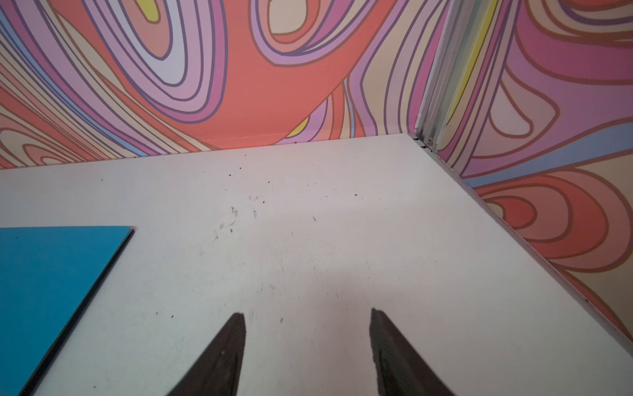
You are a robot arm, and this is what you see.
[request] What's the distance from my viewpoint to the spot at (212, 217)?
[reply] The spot at (212, 217) lies at roughly 271mm from the camera.
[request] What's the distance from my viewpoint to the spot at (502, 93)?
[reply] The spot at (502, 93) lies at roughly 299mm from the camera.
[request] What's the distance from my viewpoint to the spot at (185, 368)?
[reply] The spot at (185, 368) lies at roughly 160mm from the camera.
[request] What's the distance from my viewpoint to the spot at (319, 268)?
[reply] The spot at (319, 268) lies at roughly 215mm from the camera.
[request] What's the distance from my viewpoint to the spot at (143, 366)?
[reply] The spot at (143, 366) lies at roughly 161mm from the camera.
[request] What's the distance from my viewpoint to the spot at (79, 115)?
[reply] The spot at (79, 115) lies at roughly 376mm from the camera.
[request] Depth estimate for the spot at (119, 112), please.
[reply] From where the picture was taken, the spot at (119, 112) is about 380mm away.
